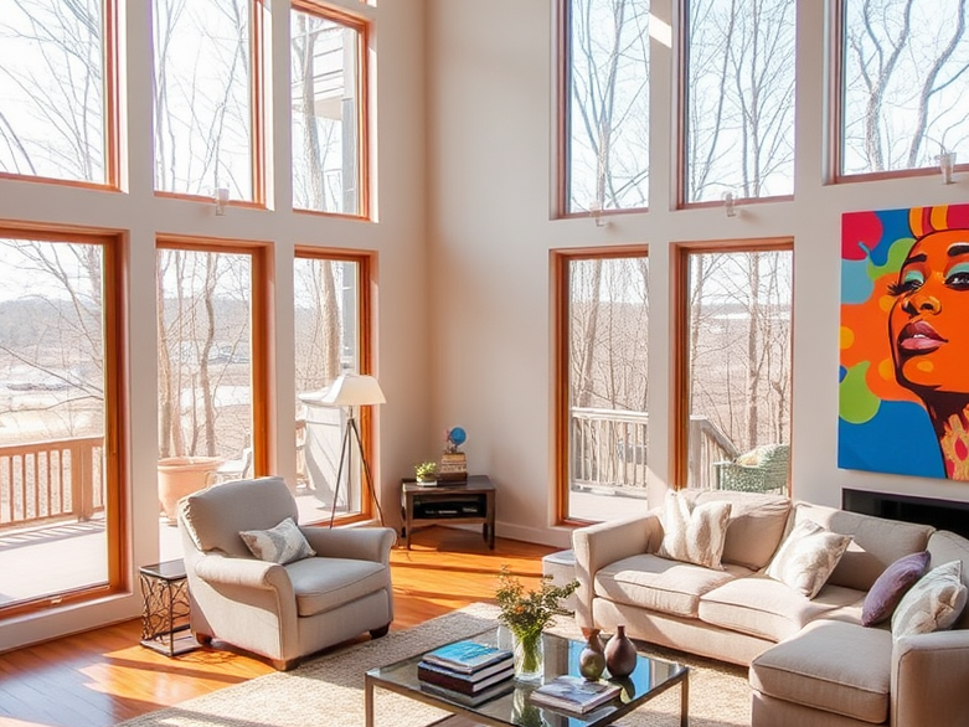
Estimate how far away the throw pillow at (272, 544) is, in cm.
554.3
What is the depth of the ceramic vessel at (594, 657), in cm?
395.9
